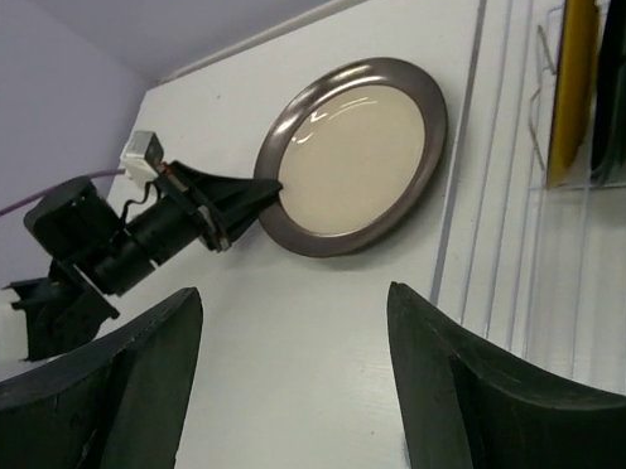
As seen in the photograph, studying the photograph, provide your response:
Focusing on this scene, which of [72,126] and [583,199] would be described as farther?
[72,126]

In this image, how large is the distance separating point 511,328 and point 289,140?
33.0 centimetres

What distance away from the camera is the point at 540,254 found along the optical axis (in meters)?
0.372

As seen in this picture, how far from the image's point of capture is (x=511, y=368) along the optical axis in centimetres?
8.4

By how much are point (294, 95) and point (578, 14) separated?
1.365ft

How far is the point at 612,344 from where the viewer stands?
1.051 ft

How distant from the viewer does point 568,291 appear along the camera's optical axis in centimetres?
34.9

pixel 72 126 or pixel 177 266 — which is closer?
pixel 177 266

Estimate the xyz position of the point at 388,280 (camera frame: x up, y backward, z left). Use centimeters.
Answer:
(-4.1, -44.8, -6.7)

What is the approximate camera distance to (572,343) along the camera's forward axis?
335mm

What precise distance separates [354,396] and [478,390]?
370mm

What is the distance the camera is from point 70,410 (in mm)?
71

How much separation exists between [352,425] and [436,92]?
0.994ft

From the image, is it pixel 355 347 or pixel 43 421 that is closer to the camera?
pixel 43 421

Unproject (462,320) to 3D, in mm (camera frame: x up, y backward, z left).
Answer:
(-67, -390, -117)

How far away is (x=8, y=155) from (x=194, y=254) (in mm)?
390

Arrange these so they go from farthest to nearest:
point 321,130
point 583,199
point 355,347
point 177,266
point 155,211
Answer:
point 177,266 → point 321,130 → point 155,211 → point 355,347 → point 583,199

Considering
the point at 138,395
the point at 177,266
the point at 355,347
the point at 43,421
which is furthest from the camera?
the point at 177,266

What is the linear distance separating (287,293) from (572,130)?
315mm

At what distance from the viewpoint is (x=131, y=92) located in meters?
0.946

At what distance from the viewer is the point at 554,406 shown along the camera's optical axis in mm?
55

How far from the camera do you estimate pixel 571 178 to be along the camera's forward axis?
0.375 m

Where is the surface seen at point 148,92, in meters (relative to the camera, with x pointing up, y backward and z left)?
(0.270, -0.940, 0.313)
